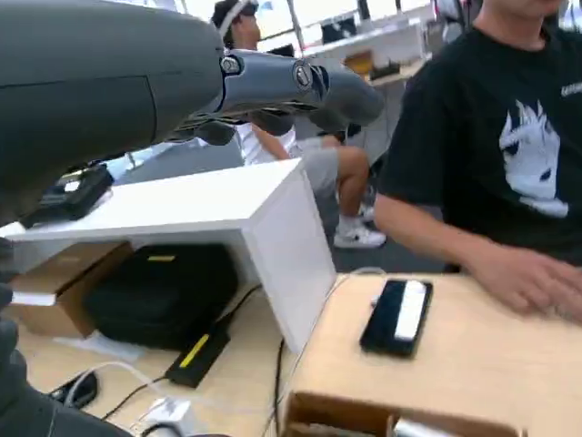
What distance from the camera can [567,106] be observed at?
75.0 cm

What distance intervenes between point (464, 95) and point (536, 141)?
0.16m

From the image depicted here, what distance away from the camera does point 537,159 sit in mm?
754

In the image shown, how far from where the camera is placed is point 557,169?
758mm

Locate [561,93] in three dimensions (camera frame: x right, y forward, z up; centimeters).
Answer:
(49.8, 74.7, 23.1)

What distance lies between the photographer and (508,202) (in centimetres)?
77.6

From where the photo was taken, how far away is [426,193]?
0.78 meters

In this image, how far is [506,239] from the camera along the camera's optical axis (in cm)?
79.1

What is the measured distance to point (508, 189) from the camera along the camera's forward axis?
30.42 inches

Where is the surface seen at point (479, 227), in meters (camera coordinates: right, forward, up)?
(0.386, 0.826, -0.018)

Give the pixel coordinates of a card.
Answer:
(420, 429)

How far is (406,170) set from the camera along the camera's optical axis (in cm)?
78.5

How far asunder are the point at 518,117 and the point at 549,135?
2.66 inches
